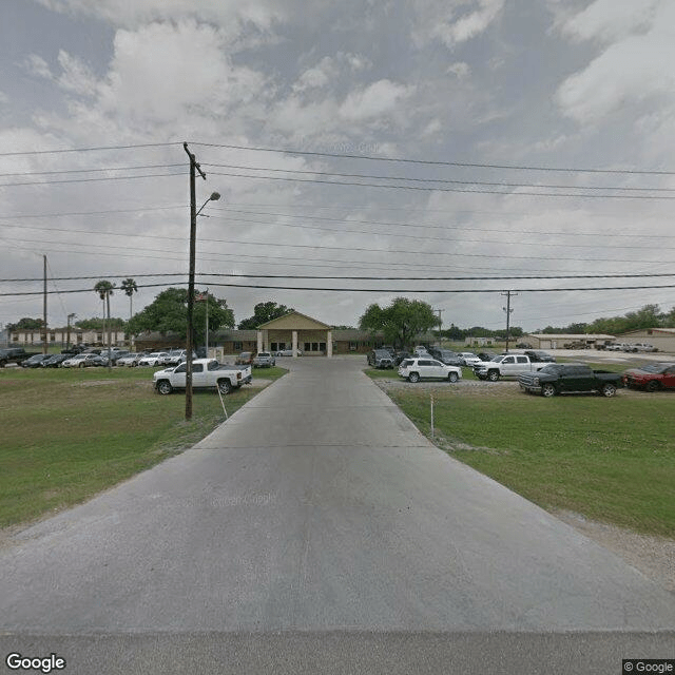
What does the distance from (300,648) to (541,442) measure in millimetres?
8742

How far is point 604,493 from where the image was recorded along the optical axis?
582cm

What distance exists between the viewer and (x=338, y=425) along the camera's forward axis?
437 inches

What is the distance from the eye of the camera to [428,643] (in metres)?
2.74

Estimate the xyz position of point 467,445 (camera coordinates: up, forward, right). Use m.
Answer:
(-2.65, 9.25, 3.19)

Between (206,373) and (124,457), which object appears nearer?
(124,457)

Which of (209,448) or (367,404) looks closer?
(209,448)

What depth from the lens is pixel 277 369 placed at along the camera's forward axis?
35031mm

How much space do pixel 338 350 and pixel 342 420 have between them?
5878cm

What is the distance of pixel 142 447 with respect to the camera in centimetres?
940

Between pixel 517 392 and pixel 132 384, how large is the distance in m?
22.8

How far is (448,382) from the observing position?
25.2 metres

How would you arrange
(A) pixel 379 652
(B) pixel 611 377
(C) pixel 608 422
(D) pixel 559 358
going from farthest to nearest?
(D) pixel 559 358, (B) pixel 611 377, (C) pixel 608 422, (A) pixel 379 652

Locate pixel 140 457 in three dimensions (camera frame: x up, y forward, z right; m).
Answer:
(-2.61, 8.21, -4.28)

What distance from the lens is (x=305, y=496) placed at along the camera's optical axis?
5.70 meters

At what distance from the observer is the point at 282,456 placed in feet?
26.3

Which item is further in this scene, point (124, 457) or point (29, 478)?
point (124, 457)

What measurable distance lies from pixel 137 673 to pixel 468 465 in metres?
6.29

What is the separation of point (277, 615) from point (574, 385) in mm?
19295

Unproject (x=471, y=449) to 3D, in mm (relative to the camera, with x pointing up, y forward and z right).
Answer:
(-2624, 8812, 3141)

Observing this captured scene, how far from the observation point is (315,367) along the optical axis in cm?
3731

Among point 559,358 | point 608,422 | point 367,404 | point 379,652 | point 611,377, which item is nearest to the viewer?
point 379,652

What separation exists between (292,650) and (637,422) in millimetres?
13608
